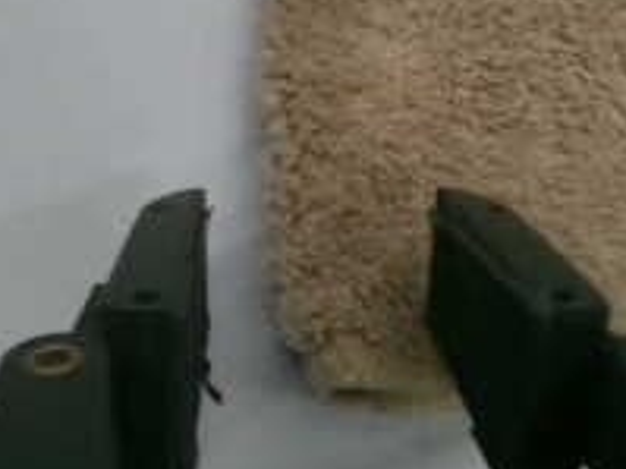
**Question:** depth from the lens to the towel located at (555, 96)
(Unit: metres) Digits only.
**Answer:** 0.145

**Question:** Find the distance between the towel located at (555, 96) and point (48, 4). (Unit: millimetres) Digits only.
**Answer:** 108

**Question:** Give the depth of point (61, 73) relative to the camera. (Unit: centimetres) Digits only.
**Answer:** 13.3

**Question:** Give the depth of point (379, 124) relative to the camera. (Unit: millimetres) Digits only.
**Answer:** 129

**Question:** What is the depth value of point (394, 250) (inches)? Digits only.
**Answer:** 4.6

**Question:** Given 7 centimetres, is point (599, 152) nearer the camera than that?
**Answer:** no

